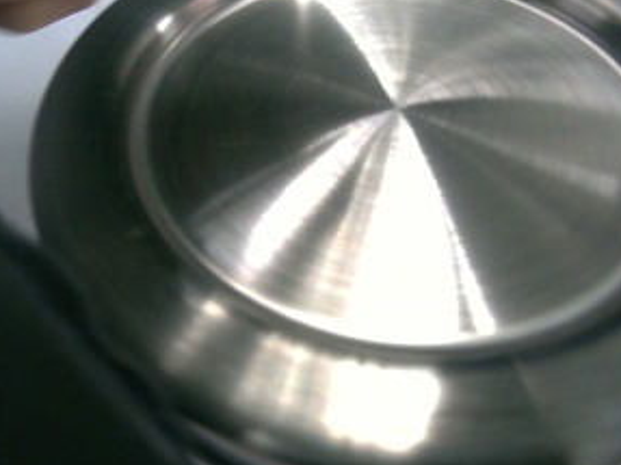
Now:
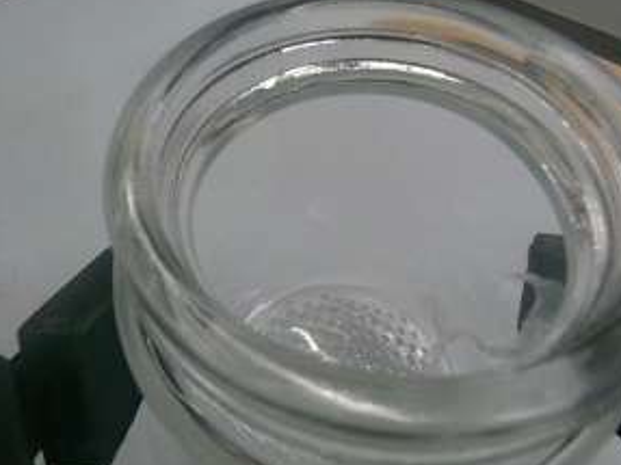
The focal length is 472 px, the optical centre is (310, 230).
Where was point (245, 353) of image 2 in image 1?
out of view
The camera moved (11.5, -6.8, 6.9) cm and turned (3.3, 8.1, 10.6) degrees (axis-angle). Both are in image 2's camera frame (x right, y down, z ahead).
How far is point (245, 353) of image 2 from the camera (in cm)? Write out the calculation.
In image 1: out of view, so can't triangulate
Estimated depth ≈ 6.3 cm
